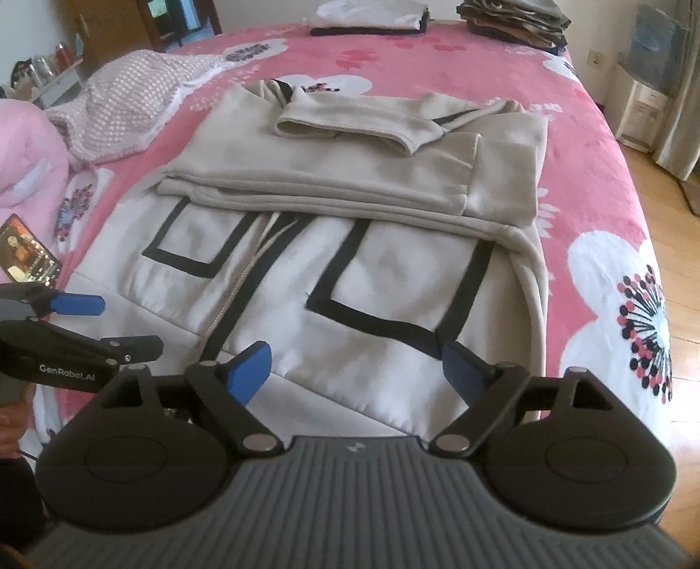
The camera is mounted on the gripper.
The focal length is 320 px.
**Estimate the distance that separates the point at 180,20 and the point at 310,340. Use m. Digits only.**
2.994

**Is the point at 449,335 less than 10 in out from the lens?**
yes

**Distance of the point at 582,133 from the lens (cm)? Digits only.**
34.0

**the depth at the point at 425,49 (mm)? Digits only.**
552

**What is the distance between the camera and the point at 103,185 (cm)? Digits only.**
41.3

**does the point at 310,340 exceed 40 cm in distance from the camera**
no

